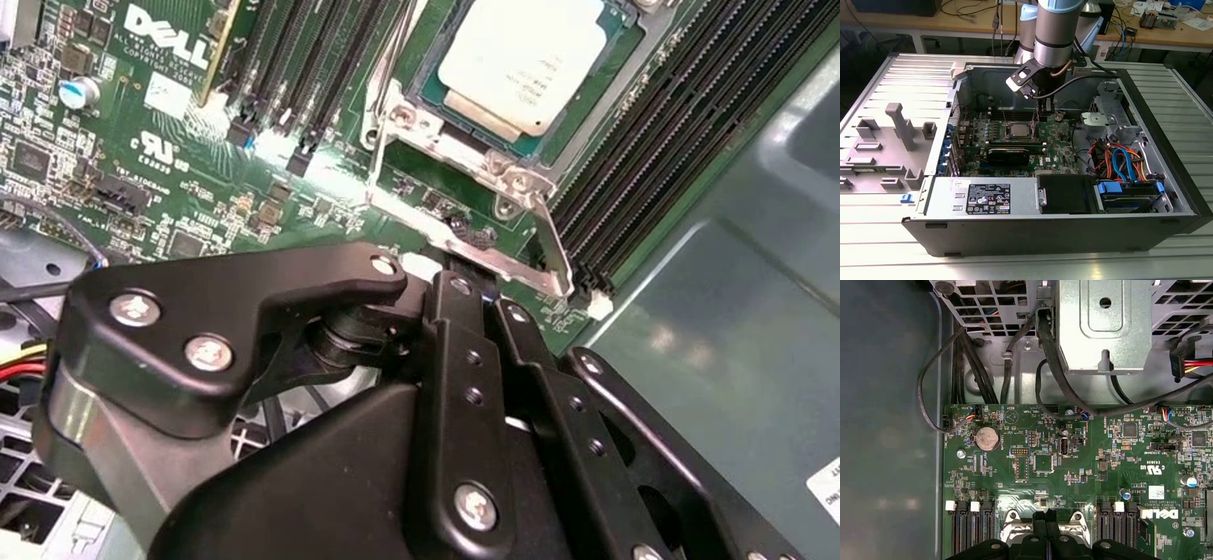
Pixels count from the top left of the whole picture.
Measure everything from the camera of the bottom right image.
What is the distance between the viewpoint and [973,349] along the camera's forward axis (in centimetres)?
21.4

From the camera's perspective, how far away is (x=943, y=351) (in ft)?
0.61

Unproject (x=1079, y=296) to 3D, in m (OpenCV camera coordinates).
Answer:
(0.028, -0.065, 0.123)

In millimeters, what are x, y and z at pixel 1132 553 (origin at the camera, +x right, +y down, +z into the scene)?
(43, 54, 92)

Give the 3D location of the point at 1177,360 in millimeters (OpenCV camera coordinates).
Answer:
(105, -41, 161)

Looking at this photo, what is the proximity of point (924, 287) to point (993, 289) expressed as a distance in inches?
2.64

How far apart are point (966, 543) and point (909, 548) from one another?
0.175 feet

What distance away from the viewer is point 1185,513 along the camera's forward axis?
194mm

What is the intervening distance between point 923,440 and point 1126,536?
18.2 centimetres

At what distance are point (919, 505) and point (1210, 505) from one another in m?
0.23

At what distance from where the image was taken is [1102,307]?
122 mm

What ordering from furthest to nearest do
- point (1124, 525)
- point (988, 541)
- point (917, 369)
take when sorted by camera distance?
point (1124, 525) → point (917, 369) → point (988, 541)

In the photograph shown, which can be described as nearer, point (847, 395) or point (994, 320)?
point (847, 395)

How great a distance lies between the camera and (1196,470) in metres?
0.20

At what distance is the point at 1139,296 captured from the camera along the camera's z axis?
122 mm

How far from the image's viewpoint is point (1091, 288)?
123mm

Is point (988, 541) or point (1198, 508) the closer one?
point (988, 541)

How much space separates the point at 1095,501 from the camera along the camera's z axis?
198 mm

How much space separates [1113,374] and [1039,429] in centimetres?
8.8

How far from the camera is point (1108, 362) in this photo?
124 millimetres

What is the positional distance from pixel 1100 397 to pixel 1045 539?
0.478ft

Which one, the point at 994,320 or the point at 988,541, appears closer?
the point at 988,541

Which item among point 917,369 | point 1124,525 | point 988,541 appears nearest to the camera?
point 988,541
